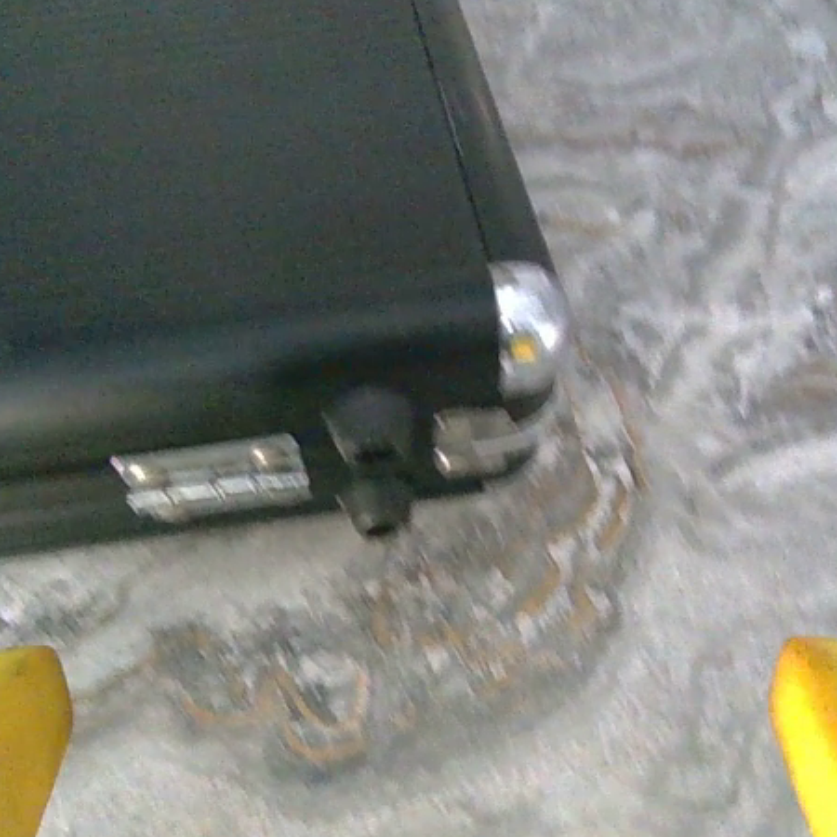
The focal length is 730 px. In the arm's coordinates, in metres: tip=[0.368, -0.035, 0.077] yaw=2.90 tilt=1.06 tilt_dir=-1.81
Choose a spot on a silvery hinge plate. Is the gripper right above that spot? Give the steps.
Silvery hinge plate: pixel (211, 475)
Where the gripper would land: (425, 761)
Error right in the image ~ -0.036 m
Error up in the image ~ 0.038 m
Image right, in the arm's axes = (cos(yaw), sin(yaw)) = (cos(2.90), sin(2.90)) = (-0.971, 0.239)
Image up, in the arm's axes = (-sin(yaw), cos(yaw)) = (-0.239, -0.971)
Move = error right * image right + error up * image up = -0.036 * (-0.971, 0.239) + 0.038 * (-0.239, -0.971) = (0.026, -0.046) m
Goal = tip + move = (0.368, -0.035) + (0.026, -0.046) = (0.394, -0.081) m
Distance to move = sqrt(0.026**2 + (-0.046)**2) = 0.053 m
Lined up (within 0.02 m)? 0.053 >= 0.02, so no
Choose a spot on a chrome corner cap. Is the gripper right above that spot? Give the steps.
Chrome corner cap: pixel (529, 311)
Where the gripper would land: (425, 761)
Error right in the image ~ 0.019 m
Error up in the image ~ 0.057 m
Image right, in the arm's axes = (cos(yaw), sin(yaw)) = (cos(2.90), sin(2.90)) = (-0.971, 0.239)
Image up, in the arm's axes = (-sin(yaw), cos(yaw)) = (-0.239, -0.971)
Move = error right * image right + error up * image up = 0.019 * (-0.971, 0.239) + 0.057 * (-0.239, -0.971) = (-0.032, -0.051) m
Goal = tip + move = (0.368, -0.035) + (-0.032, -0.051) = (0.336, -0.086) m
Distance to move = sqrt((-0.032)**2 + (-0.051)**2) = 0.060 m
Lined up (within 0.02 m)? 0.060 >= 0.02, so no
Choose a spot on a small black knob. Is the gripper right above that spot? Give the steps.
Small black knob: pixel (371, 460)
Where the gripper would land: (425, 761)
Error right in the image ~ -0.009 m
Error up in the image ~ 0.039 m
Image right, in the arm's axes = (cos(yaw), sin(yaw)) = (cos(2.90), sin(2.90)) = (-0.971, 0.239)
Image up, in the arm's axes = (-sin(yaw), cos(yaw)) = (-0.239, -0.971)
Move = error right * image right + error up * image up = -0.009 * (-0.971, 0.239) + 0.039 * (-0.239, -0.971) = (-0.001, -0.040) m
Goal = tip + move = (0.368, -0.035) + (-0.001, -0.040) = (0.367, -0.075) m
Distance to move = sqrt((-0.001)**2 + (-0.040)**2) = 0.040 m
Lined up (within 0.02 m)? 0.040 >= 0.02, so no
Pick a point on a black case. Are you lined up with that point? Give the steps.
Black case: pixel (132, 181)
Where the gripper would land: (425, 761)
Error right in the image ~ -0.051 m
Error up in the image ~ 0.086 m
Image right, in the arm's axes = (cos(yaw), sin(yaw)) = (cos(2.90), sin(2.90)) = (-0.971, 0.239)
Image up, in the arm's axes = (-sin(yaw), cos(yaw)) = (-0.239, -0.971)
Move = error right * image right + error up * image up = -0.051 * (-0.971, 0.239) + 0.086 * (-0.239, -0.971) = (0.029, -0.096) m
Goal = tip + move = (0.368, -0.035) + (0.029, -0.096) = (0.397, -0.131) m
Distance to move = sqrt(0.029**2 + (-0.096)**2) = 0.100 m
Lined up (within 0.02 m)? 0.100 >= 0.02, so no
